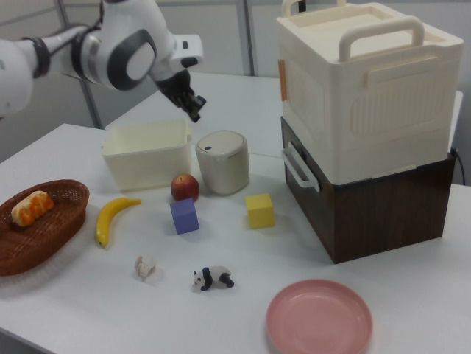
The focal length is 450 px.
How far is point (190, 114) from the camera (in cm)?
103.5
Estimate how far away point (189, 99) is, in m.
0.96
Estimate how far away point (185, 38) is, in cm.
89.0
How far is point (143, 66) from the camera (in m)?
0.79
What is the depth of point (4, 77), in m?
0.58
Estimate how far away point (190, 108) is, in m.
1.02
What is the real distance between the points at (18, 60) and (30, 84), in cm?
3.6
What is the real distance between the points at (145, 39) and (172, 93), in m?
0.17
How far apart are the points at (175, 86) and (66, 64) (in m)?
0.22
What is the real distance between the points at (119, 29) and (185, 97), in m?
0.24
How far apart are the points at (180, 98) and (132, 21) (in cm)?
23.3
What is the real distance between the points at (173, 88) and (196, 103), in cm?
6.9
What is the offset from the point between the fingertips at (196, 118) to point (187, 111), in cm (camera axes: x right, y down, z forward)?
-1.8, -1.1, -3.0
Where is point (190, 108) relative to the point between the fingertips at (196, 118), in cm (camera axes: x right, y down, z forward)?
-0.7, -1.5, -5.0
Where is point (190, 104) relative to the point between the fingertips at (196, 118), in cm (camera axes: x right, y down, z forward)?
-0.8, -2.3, -6.3
